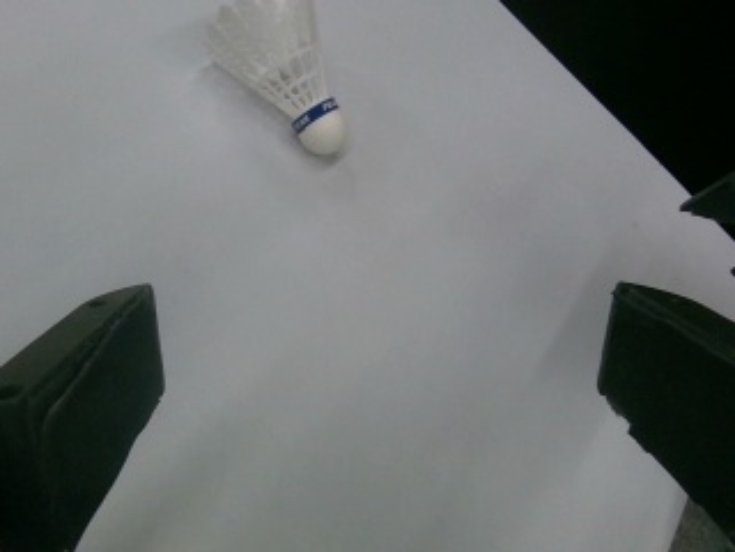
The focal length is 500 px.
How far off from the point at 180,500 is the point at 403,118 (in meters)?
0.238

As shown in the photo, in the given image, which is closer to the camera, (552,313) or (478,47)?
(552,313)

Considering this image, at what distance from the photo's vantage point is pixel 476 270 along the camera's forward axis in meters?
0.281

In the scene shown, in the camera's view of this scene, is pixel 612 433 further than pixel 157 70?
Yes

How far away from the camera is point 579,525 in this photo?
243 millimetres

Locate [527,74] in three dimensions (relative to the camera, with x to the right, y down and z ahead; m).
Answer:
(0.119, -0.151, 0.382)

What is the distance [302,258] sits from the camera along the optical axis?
23.6cm

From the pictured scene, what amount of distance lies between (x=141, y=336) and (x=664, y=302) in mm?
86

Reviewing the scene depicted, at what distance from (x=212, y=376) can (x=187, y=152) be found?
0.355ft

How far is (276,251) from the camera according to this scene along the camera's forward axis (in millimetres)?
231

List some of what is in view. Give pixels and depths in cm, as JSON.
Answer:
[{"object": "shuttlecock", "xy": [288, 70], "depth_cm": 23.9}]

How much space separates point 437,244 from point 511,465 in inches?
4.58

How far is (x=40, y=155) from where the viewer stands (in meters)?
0.201

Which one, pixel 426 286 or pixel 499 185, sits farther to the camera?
pixel 499 185

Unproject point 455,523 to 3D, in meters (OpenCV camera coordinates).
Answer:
(0.037, 0.106, 0.216)

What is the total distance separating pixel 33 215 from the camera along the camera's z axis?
190 mm

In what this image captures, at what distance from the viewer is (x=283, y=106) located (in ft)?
0.821

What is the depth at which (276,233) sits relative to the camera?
9.27 inches
